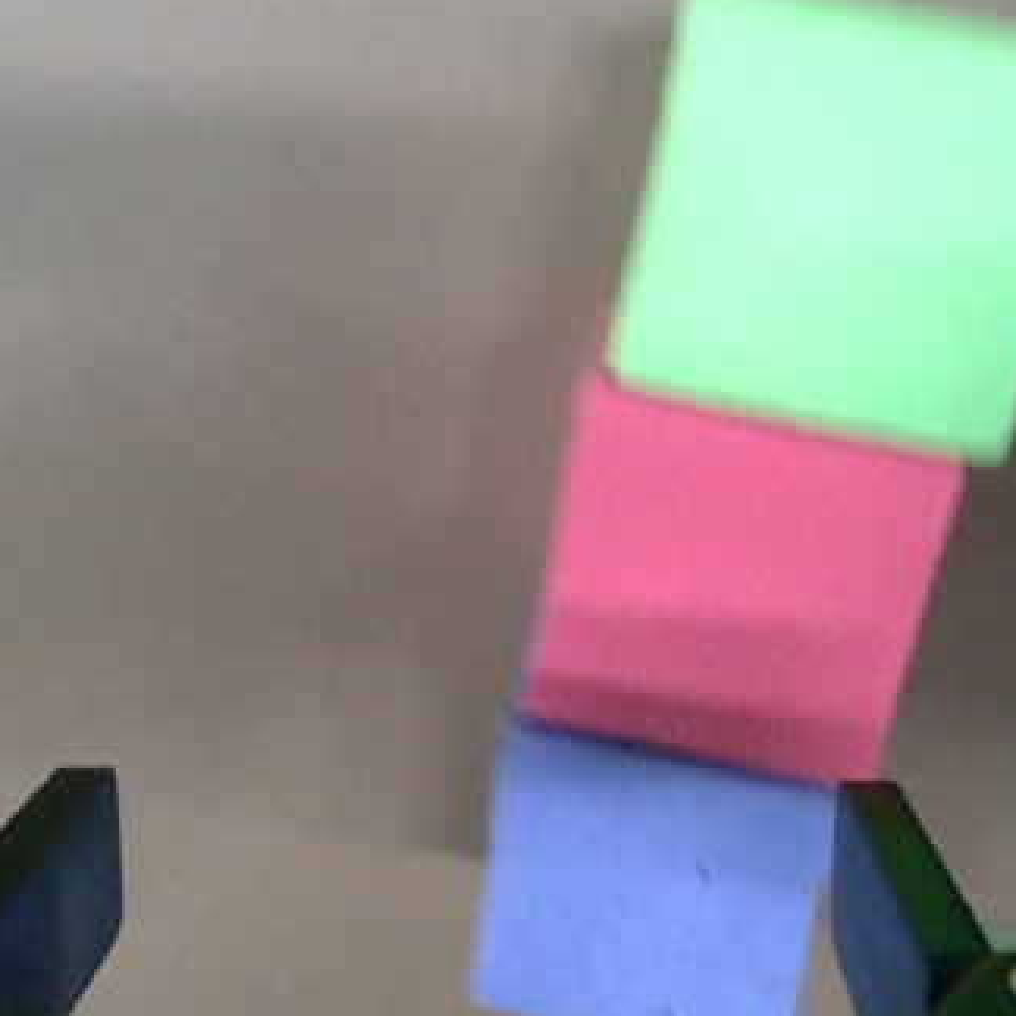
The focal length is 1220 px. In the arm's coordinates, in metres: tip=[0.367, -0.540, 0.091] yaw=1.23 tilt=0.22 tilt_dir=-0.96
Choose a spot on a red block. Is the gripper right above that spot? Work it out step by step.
Red block: pixel (744, 562)
Where the gripper would land: (526, 680)
Error right in the image ≈ 0.036 m
Error up in the image ≈ 0.022 m
Image right, in the arm's axes = (cos(yaw), sin(yaw)) = (cos(1.23), sin(1.23)) = (0.334, 0.942)
Image up, in the arm's axes = (-sin(yaw), cos(yaw)) = (-0.942, 0.334)
Move = error right × image right + error up × image up = 0.036 × (0.334, 0.942) + 0.022 × (-0.942, 0.334) = (-0.009, 0.041) m
Target = tip + move = (0.367, -0.540) + (-0.009, 0.041) = (0.358, -0.499) m
Distance to move = √((-0.009)² + 0.041²) = 0.042 m
Lined up (within 0.02 m)? 0.042 ≥ 0.02, so no
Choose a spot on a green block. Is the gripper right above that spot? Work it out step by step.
Green block: pixel (870, 164)
Where the gripper would land: (526, 680)
Error right in the image ≈ 0.052 m
Error up in the image ≈ 0.086 m
Image right, in the arm's axes = (cos(yaw), sin(yaw)) = (cos(1.23), sin(1.23)) = (0.334, 0.942)
Image up, in the arm's axes = (-sin(yaw), cos(yaw)) = (-0.942, 0.334)
Move = error right × image right + error up × image up = 0.052 × (0.334, 0.942) + 0.086 × (-0.942, 0.334) = (-0.064, 0.078) m
Target = tip + move = (0.367, -0.540) + (-0.064, 0.078) = (0.303, -0.462) m
Distance to move = √((-0.064)² + 0.078²) = 0.101 m
Lined up (within 0.02 m)? 0.101 ≥ 0.02, so no
